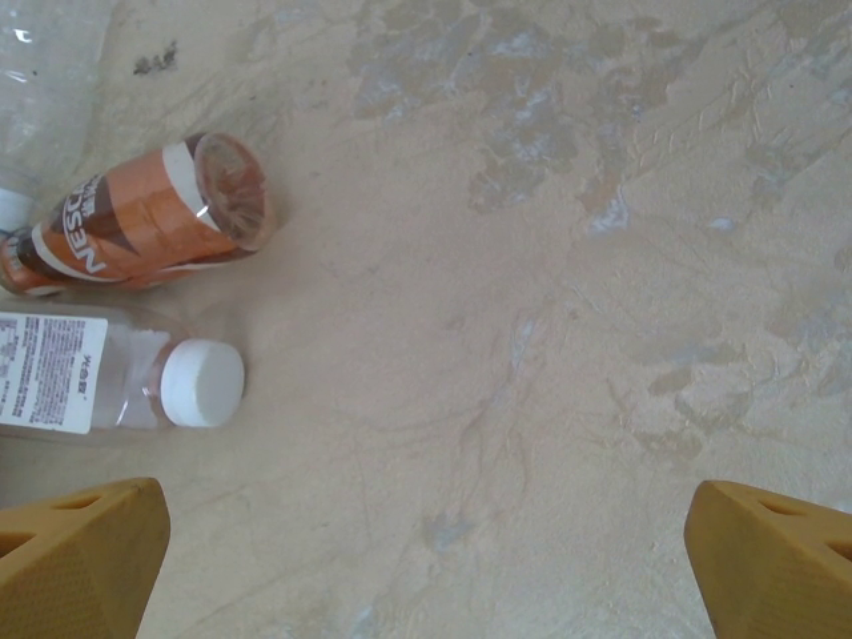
Along the approach direction, how far must the gripper still advance to reach the orange-brown bottle @ [127, 233]? Measure in inches. Just the number. Answer: 5.8
How should I move — left/right, up/down — so the gripper aims at the orange-brown bottle @ [127, 233]? Measure in inches. Answer: 5.1 to the left and 0.1 up
how far left or right do the fingers have to go to be in line with the white-capped bottle @ [120, 380]
Measure in inches. Answer: 5.5 to the left
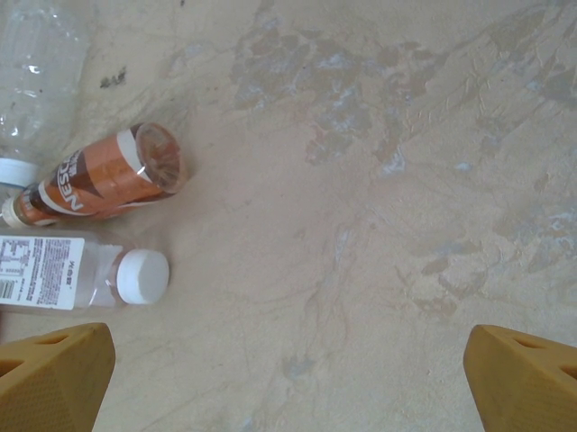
Along the approach direction, how far must the gripper still advance to reach the brown-orange bottle @ [108, 180]? Measure in inches. Just the number. Answer: 6.3
how far left or right do the fingers have to go to be in line with the brown-orange bottle @ [108, 180]
Measure in inches. Answer: 5.0 to the left
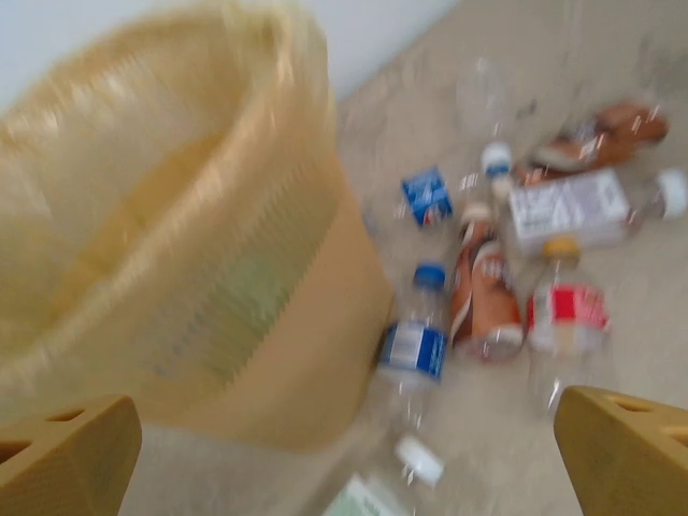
Along the approach direction, how far must the gripper still advance to reach the blue-label bottle @ [414, 344]? Measure in inches. Just the number. Answer: 8.6
how far left or right do the fingers have to go to be in line with the blue-label bottle @ [414, 344]
Measure in inches. Answer: 2.4 to the right
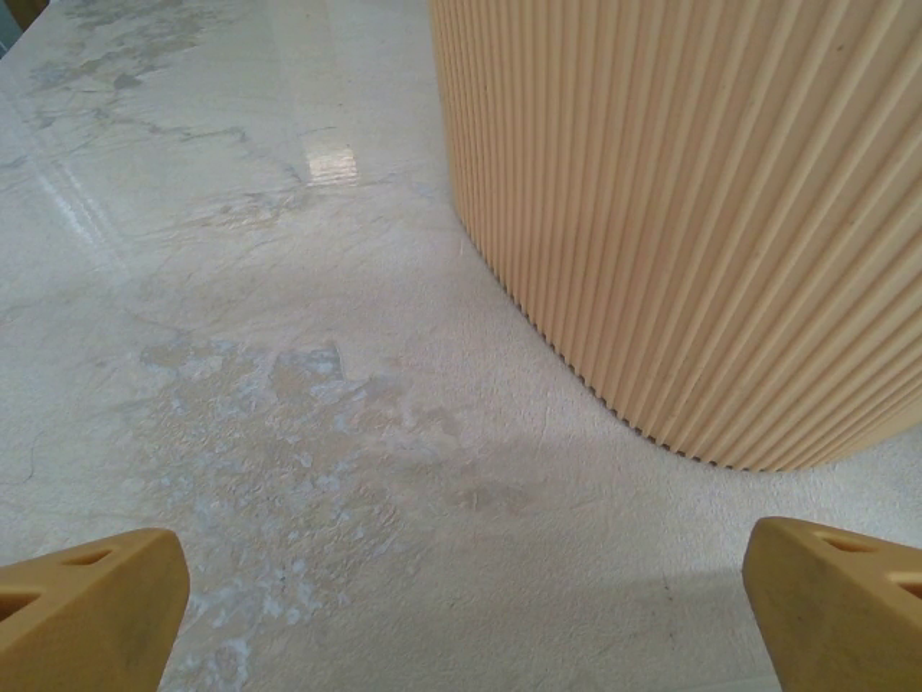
Along the approach direction, how far must the gripper still advance to reach the bin @ [692, 216]? Measure in inches. Just the number. Answer: 1.6
how far left or right do the fingers have to go to be in line with the bin @ [692, 216]
Measure in inches. Answer: 1.8 to the right
